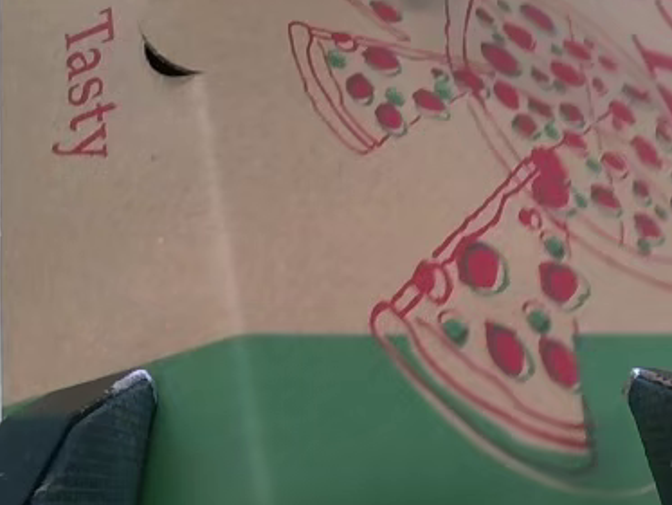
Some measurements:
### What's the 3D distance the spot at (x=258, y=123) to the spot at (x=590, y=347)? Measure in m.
~0.077 m

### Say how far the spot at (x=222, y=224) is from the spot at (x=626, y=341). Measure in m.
~0.086 m

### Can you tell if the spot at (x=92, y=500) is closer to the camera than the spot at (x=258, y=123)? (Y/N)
Y

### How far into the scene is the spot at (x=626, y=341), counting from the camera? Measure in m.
~0.144 m

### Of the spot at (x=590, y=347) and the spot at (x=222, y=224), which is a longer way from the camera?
The spot at (x=590, y=347)

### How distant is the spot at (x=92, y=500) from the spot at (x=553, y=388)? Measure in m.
~0.085 m

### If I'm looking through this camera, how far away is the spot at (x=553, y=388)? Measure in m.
~0.128 m

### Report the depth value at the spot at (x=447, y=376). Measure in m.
~0.119 m

